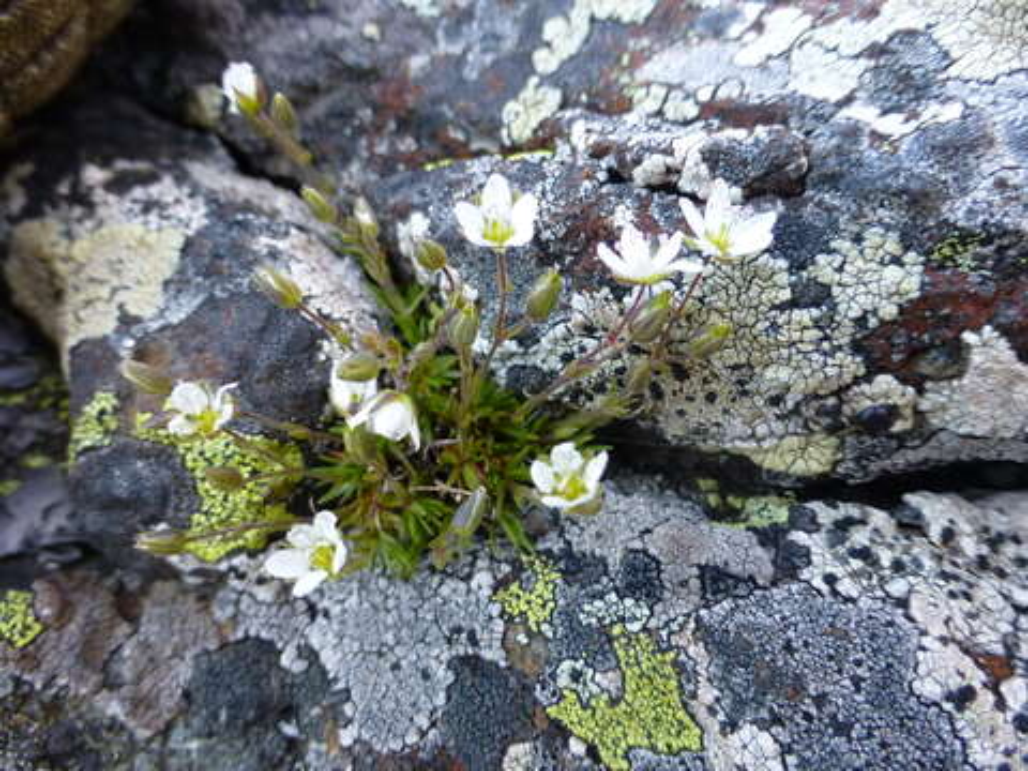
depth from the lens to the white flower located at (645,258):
10.4 cm
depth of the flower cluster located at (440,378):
12.4 cm
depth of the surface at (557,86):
12.8 cm
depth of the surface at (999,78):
10.4 cm
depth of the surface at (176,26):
14.4 cm
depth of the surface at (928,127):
10.6 cm
